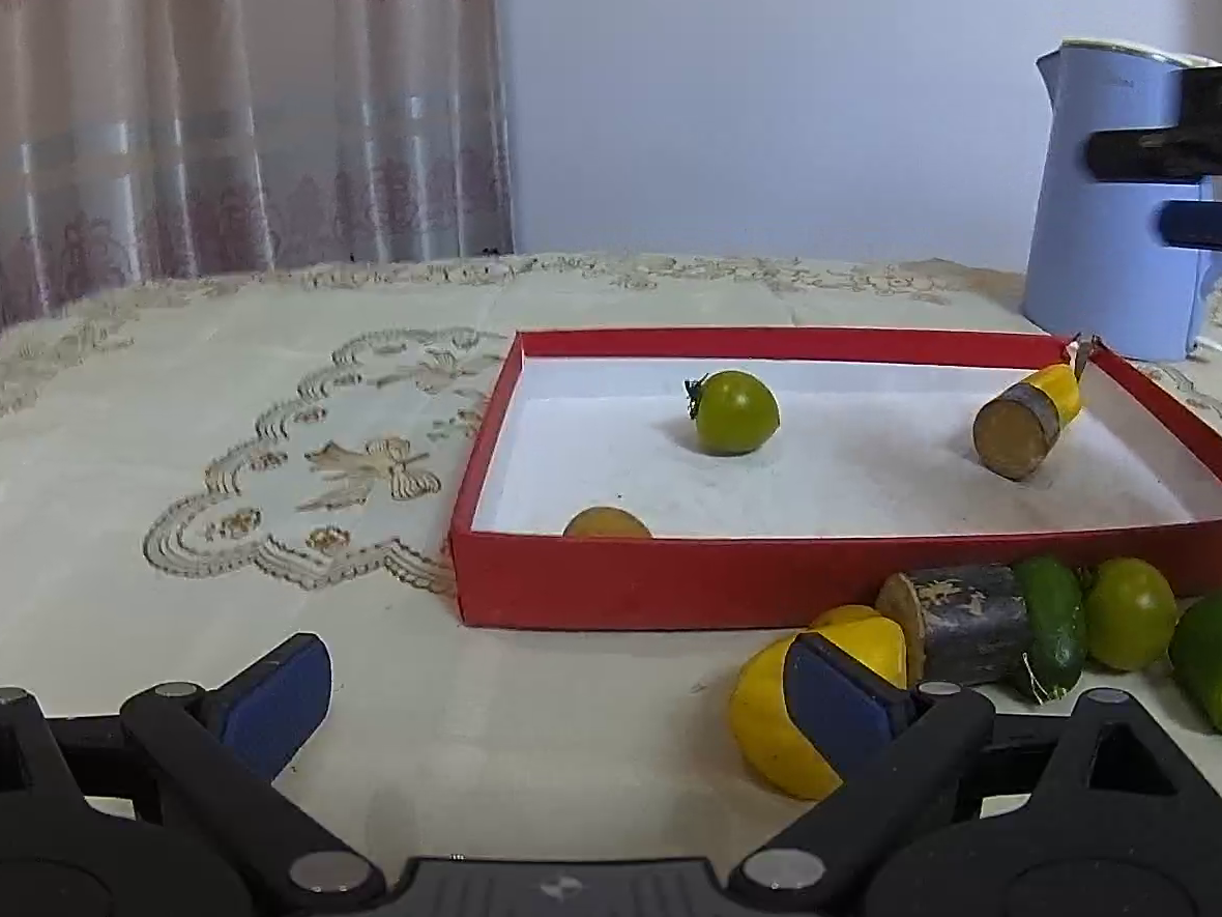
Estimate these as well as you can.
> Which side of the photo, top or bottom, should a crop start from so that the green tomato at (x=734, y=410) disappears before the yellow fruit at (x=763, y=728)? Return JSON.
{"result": "top"}
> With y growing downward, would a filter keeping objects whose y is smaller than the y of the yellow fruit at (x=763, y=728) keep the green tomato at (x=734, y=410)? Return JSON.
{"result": "yes"}
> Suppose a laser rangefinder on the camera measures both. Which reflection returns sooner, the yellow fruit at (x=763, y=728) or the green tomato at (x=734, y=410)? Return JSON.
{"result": "the yellow fruit"}
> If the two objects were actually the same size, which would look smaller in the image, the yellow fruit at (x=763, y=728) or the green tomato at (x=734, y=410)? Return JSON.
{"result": "the green tomato"}
